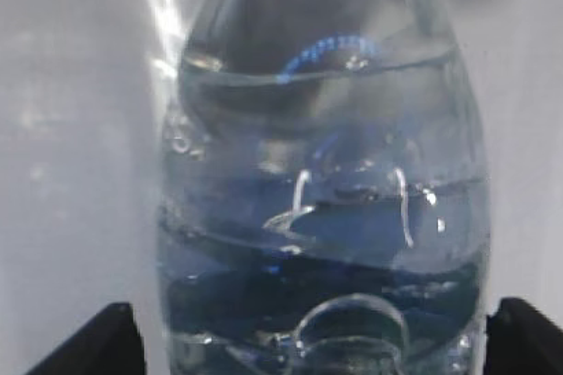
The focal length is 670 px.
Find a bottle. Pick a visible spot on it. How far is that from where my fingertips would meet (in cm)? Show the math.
Where the fingertips would meet: at (313, 320), depth ≈ 12.1 cm
Bottle: at (341, 98), depth ≈ 14.4 cm
Forward = object depth - fingertip depth = 14.4 - 12.1 = 2.3 cm
Right of the fingertips ≈ 0.6 cm
Down from the fingertips ≈ -4.3 cm
Distance = √(forward² + right² + down²) = √(2.3² + 0.6² + (-4.3)²) = 4.9 cm
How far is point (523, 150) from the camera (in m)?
0.16
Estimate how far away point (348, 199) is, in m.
0.15
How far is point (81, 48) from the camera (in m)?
0.14
